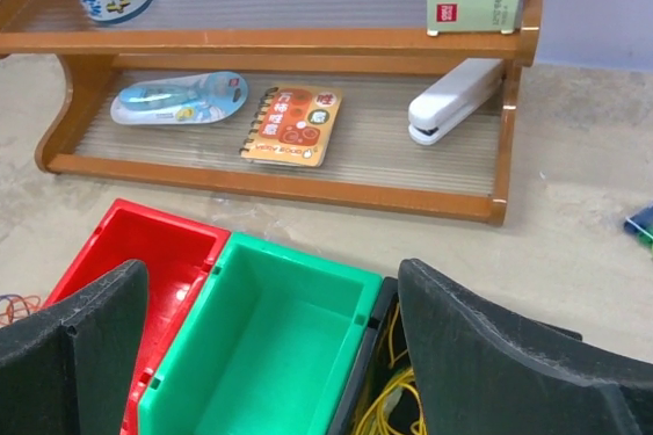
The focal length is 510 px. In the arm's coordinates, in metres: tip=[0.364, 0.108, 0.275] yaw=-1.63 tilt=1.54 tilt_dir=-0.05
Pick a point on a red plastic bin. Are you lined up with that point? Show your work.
Red plastic bin: pixel (176, 244)
Going straight down, the gripper lands at: (356, 432)
Offset right in the picture: about -0.140 m
Offset up in the picture: about 0.165 m
Picture right, in the arm's axes = (cos(yaw), sin(yaw)) = (cos(-1.63), sin(-1.63)) = (-0.059, -0.998)
Picture up, in the arm's axes = (-sin(yaw), cos(yaw)) = (0.998, -0.059)
Move = offset right * picture right + offset up * picture up = -0.140 * (-0.059, -0.998) + 0.165 * (0.998, -0.059) = (0.173, 0.130) m
Target = tip + move = (0.364, 0.108) + (0.173, 0.130) = (0.537, 0.238) m
Length of the move = sqrt(0.173^2 + 0.130^2) = 0.216 m
Lined up (within 0.02 m)? 0.216 >= 0.02, so no
